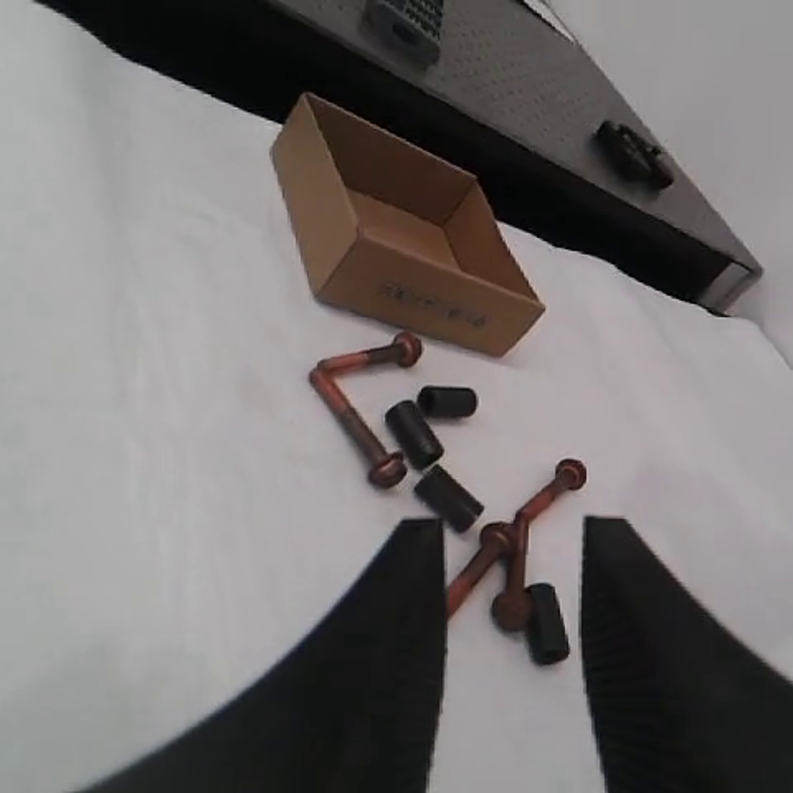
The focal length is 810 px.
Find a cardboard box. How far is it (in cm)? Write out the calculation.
Pixel: (407, 296)
Edges: (278, 178), (543, 313)
Span in pixels = √((543 - 278)² + (313 - 178)²) = 297 px
True span ≈ 19.0 cm
Distance from the camera = focal length · true span / span in pixels = 810 · 19.0 / 297 = 51.8 cm
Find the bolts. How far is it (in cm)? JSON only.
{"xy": [351, 418], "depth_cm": 39.9}
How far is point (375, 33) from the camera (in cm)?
67.4
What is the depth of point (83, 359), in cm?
33.5
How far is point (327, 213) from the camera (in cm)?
47.3
